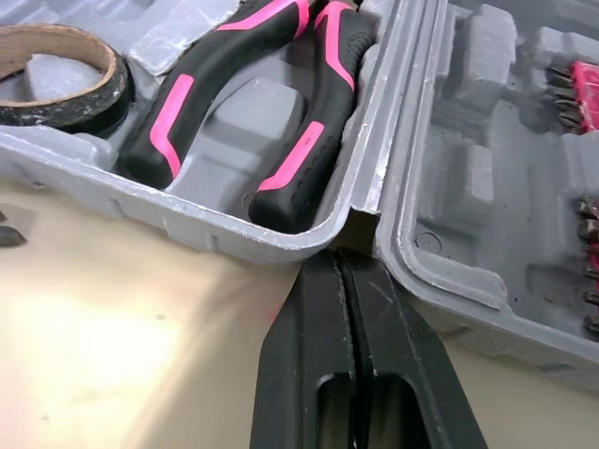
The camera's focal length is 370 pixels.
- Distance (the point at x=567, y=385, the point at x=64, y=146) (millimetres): 135
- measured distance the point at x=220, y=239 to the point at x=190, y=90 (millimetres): 43
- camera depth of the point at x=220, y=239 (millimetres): 85
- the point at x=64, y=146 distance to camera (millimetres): 83
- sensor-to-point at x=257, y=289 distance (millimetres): 94
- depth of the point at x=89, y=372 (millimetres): 80
